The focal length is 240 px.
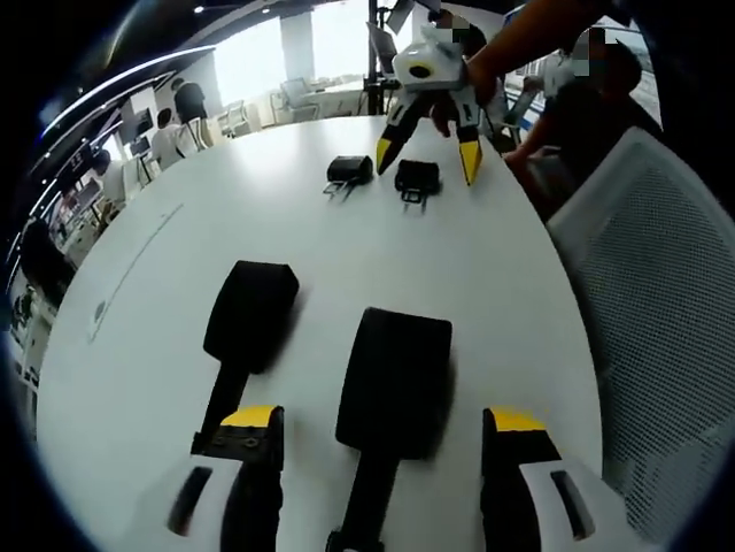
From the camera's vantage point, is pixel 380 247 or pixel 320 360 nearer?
pixel 320 360

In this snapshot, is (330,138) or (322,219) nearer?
(322,219)

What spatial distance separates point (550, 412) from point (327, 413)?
13.9cm

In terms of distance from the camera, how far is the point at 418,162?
0.248 meters

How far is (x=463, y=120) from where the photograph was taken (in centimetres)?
20.8

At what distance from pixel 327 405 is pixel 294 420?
0.88 inches

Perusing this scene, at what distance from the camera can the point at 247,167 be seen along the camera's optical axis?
1.188ft

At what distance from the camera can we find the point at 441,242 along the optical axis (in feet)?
0.668

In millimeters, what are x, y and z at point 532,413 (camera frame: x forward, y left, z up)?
(114, -94, -74)

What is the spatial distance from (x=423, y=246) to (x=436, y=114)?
0.707ft

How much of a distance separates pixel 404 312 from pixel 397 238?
7.5cm

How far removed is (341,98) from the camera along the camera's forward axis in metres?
1.632

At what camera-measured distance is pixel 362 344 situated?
11.7cm

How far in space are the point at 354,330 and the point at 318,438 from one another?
0.236ft

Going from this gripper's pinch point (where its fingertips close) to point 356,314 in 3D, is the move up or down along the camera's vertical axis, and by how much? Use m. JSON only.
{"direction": "up", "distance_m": 0.044}

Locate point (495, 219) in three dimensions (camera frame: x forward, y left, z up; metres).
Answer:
(0.226, -0.123, 0.077)

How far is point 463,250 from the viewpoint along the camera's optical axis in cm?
19.8

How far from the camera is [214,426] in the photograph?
10.6 cm

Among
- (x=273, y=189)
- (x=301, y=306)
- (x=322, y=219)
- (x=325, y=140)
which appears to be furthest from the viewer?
(x=325, y=140)

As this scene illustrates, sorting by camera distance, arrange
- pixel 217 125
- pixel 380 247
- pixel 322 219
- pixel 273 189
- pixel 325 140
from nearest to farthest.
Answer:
pixel 380 247
pixel 322 219
pixel 273 189
pixel 325 140
pixel 217 125

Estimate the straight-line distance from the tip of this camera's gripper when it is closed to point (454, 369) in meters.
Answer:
0.049

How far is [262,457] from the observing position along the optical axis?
0.061 metres

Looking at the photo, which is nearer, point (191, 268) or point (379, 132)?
point (191, 268)

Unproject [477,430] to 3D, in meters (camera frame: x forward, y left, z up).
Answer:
(0.113, -0.055, -0.077)

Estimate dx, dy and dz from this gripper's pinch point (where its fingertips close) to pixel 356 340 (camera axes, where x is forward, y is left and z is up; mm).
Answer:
(4, 15, 35)

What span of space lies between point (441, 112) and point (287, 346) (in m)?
0.329

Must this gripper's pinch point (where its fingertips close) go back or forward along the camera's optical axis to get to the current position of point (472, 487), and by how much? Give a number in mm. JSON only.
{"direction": "back", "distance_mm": 23}
